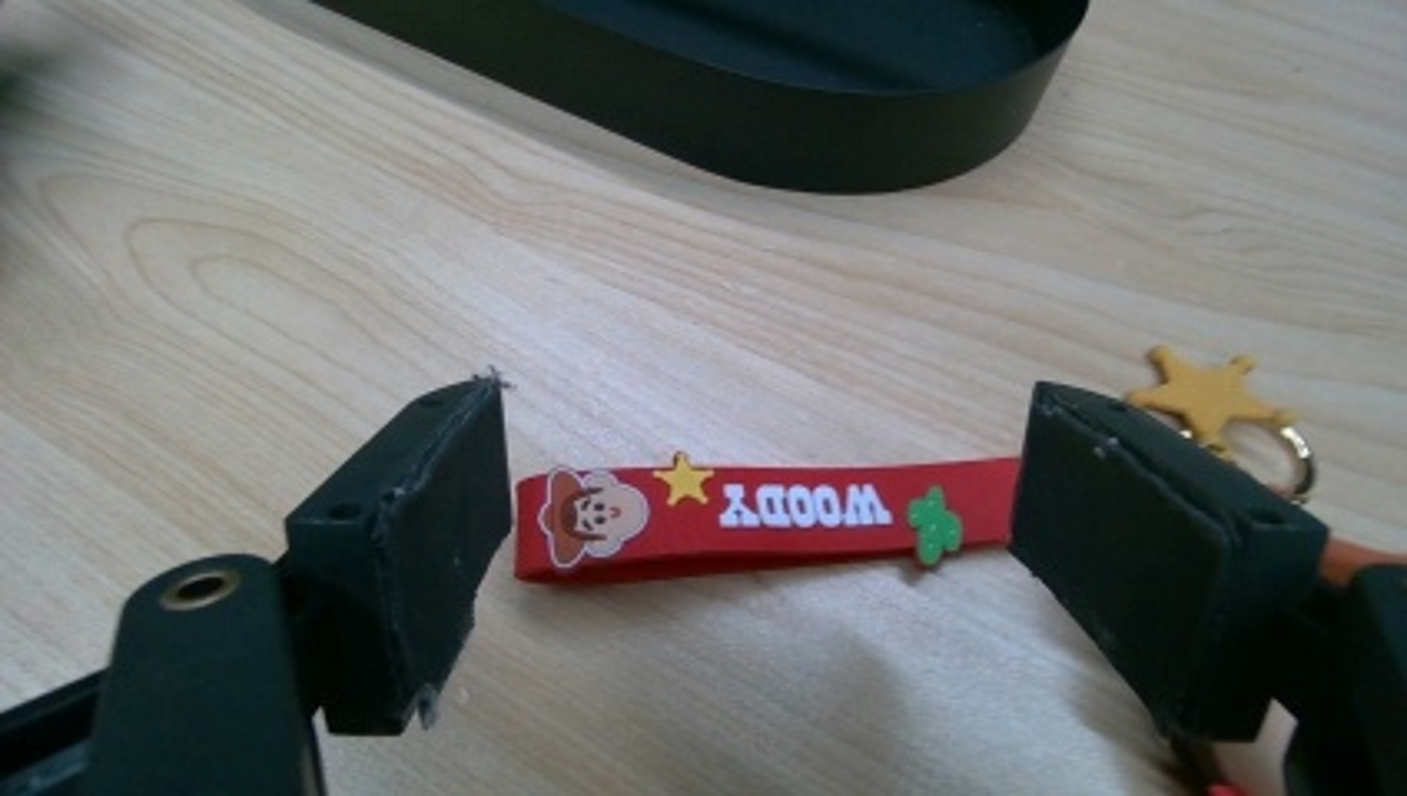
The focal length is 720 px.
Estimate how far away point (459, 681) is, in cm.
11.7
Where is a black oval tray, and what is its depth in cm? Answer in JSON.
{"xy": [808, 94], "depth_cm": 16.5}
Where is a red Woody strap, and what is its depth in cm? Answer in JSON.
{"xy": [638, 522], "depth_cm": 11.9}
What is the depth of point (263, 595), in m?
0.062
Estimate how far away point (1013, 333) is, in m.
0.166
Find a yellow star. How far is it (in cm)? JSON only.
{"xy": [685, 479], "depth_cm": 12.5}
